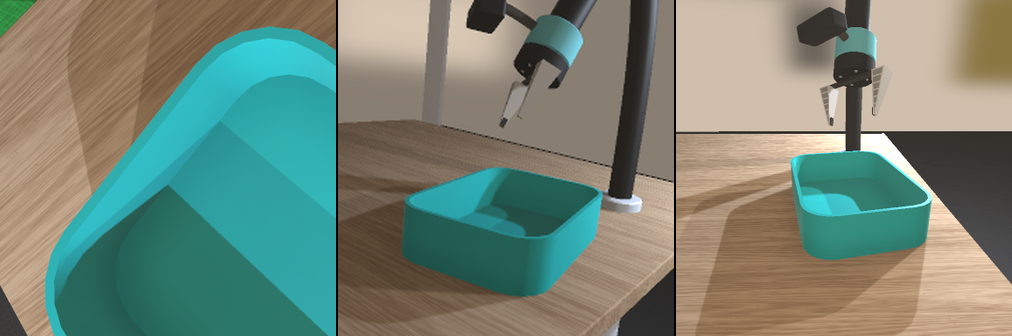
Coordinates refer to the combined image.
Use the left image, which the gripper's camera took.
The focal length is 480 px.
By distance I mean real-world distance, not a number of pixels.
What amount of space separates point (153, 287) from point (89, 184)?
87 mm

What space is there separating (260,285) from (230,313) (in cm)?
2.6

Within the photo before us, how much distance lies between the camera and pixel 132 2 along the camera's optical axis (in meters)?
0.35

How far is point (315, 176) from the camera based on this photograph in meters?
0.29

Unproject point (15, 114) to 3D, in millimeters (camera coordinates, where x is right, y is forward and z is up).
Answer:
(-119, 383, 42)

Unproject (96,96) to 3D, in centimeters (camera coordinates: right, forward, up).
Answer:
(-5.2, 35.6, 5.2)

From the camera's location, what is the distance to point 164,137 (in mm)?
270

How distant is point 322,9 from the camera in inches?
11.70

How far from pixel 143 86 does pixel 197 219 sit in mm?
102

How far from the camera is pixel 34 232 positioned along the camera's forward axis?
0.37m

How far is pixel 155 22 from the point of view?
0.34m

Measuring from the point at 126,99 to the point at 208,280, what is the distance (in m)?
0.14

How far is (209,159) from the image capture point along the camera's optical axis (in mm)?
315

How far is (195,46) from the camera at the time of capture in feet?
1.08
